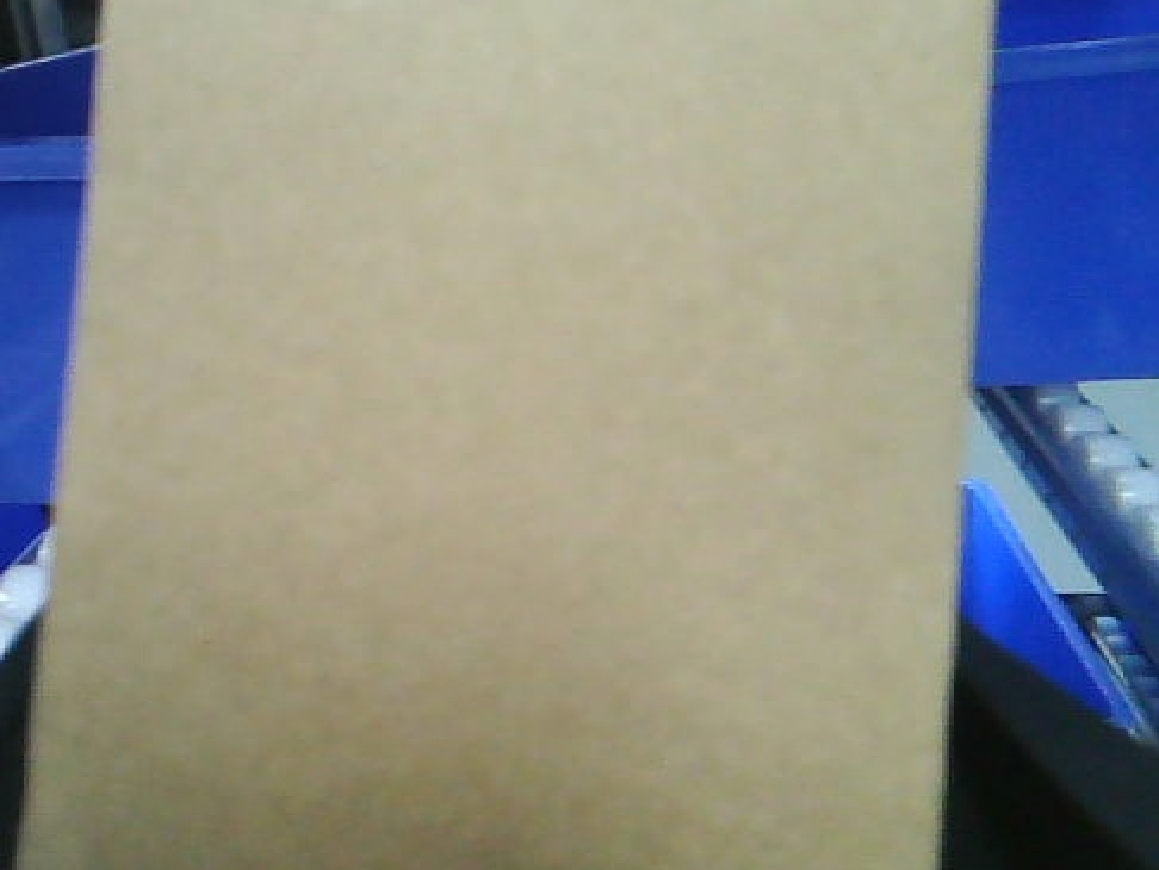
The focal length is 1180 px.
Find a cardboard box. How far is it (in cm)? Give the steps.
Pixel: (518, 361)
Edges: (77, 329), (969, 387)
Apparent span = sqrt((969 - 77)^2 + (387 - 329)^2) = 894 px
Real span: about 5.8 cm
Distance = focal length * real span / apparent span = 1180 * 5.8 / 894 = 7.7 cm
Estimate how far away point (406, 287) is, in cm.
7.5
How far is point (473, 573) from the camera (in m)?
0.075
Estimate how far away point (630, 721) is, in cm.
7.4
